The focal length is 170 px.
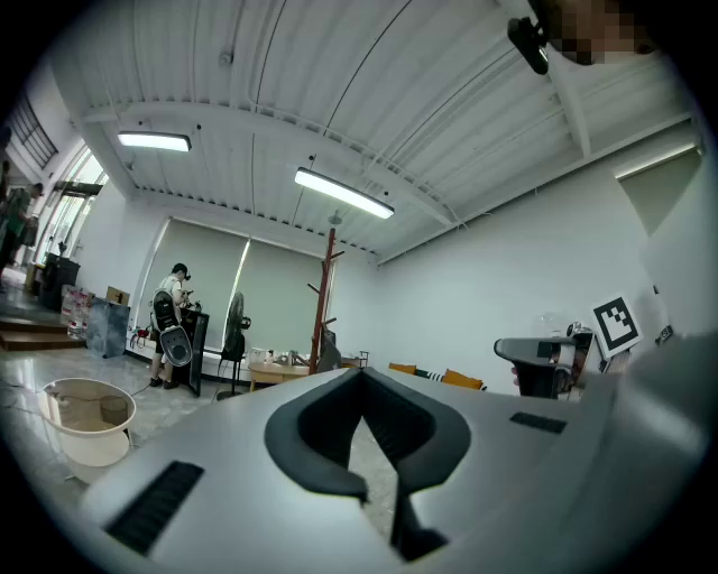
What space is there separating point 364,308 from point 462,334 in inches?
78.97

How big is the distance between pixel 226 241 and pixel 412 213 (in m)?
3.236

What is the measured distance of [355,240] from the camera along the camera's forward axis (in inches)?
130.24

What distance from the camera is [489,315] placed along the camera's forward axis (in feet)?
5.420

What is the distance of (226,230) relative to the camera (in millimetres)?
2504

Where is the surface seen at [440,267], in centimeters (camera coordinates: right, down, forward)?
(122.5, -29.3, 242.6)

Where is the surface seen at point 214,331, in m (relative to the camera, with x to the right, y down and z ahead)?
(-2.406, 0.746, 2.262)

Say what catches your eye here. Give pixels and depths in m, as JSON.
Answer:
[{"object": "stand", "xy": [323, 290], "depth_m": 0.900}, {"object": "garment", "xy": [327, 350], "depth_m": 0.751}]

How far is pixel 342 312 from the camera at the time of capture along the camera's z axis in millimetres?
3273

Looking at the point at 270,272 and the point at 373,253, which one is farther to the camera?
the point at 373,253

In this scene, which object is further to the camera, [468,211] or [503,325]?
[468,211]

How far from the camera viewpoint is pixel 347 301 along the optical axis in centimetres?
335.4

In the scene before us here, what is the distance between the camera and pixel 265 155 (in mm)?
1514

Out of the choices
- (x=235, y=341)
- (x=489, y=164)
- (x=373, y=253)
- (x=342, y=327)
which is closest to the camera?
(x=489, y=164)

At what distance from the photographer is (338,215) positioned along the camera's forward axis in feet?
6.905

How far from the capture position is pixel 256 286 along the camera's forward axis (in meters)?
2.720

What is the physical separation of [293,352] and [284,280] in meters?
1.303

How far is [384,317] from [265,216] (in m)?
2.956
